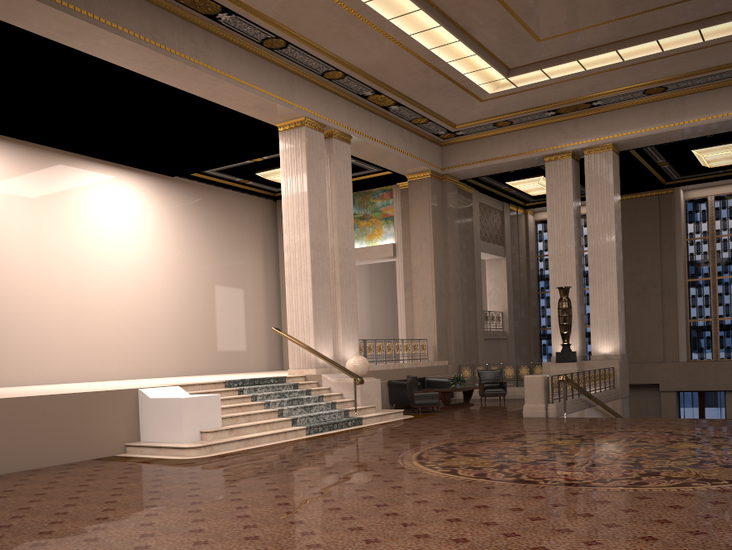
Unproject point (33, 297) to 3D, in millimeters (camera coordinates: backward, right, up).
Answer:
(-16130, -7353, -496)

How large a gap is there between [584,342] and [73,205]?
13213 millimetres

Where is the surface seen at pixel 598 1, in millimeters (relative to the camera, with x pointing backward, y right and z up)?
(-13686, 4134, 4814)

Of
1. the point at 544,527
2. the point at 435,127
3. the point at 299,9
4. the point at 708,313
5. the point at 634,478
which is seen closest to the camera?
the point at 544,527

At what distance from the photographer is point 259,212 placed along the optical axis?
75.6 feet

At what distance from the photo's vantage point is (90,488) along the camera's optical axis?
25.2ft

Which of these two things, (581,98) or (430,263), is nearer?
(581,98)

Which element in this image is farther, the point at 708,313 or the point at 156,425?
the point at 708,313

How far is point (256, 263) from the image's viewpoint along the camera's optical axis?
22669 mm

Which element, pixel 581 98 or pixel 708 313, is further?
pixel 708 313

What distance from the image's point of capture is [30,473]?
8.98m

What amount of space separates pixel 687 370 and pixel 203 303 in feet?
50.1

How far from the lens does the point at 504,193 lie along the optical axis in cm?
2463

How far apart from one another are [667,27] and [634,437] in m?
8.69

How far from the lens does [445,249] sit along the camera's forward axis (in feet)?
68.9

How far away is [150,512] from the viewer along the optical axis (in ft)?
20.5

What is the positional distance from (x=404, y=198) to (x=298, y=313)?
24.4ft

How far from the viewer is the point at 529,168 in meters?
20.9

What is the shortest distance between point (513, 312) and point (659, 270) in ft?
16.0

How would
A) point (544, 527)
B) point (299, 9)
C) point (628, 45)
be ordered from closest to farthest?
1. point (544, 527)
2. point (299, 9)
3. point (628, 45)

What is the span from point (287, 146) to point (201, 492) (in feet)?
33.1

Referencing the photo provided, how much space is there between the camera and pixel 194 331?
20.1 metres

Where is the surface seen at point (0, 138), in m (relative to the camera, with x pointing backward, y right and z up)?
(-16.00, -7.80, 2.88)
